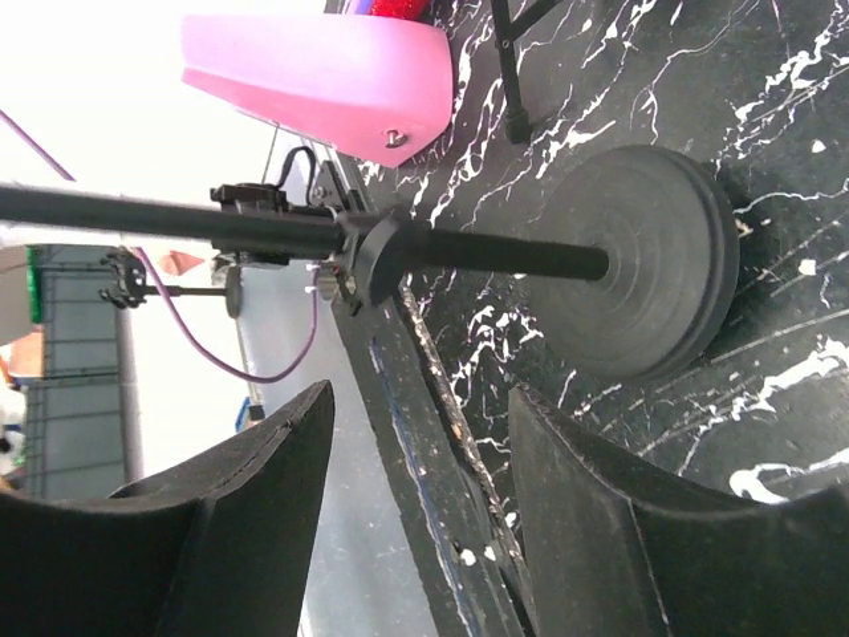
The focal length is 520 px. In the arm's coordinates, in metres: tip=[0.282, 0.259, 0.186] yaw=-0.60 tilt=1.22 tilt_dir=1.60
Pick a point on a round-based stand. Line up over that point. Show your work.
Round-based stand: at (687, 268)
Going straight down, the gripper lands at: (734, 365)
Gap right in the picture: about -0.001 m
Gap up in the picture: about 0.043 m
Picture right, in the arm's axes = (cos(yaw), sin(yaw)) = (cos(-0.60), sin(-0.60)) = (0.825, -0.565)
Picture up, in the arm's axes = (-sin(yaw), cos(yaw)) = (0.565, 0.825)
Move = gap right * picture right + gap up * picture up = -0.001 * (0.825, -0.565) + 0.043 * (0.565, 0.825) = (0.023, 0.036) m
New position = tip + move = (0.282, 0.259) + (0.023, 0.036) = (0.305, 0.295) m
Length of the move = sqrt(0.023^2 + 0.036^2) = 0.043 m
Already lined up (within 0.02 m)? 0.043 >= 0.02, so no
